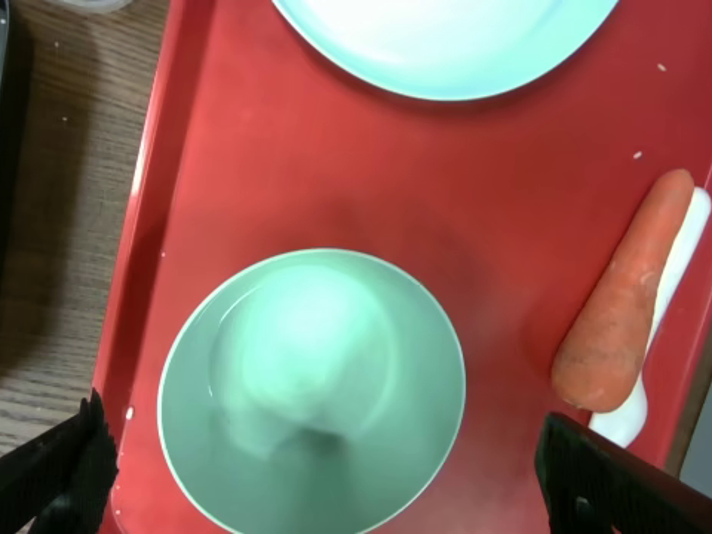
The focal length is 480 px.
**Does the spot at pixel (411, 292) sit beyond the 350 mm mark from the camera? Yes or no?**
No.

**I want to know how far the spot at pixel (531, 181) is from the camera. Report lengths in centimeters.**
Approximately 24.6 cm.

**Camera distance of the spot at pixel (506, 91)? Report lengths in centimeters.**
Approximately 21.6 cm.

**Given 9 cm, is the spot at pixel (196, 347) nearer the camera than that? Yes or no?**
No.

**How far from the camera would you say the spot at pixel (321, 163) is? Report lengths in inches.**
Approximately 8.5 in.

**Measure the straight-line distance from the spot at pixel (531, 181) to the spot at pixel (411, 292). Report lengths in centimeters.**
Approximately 9.9 cm.

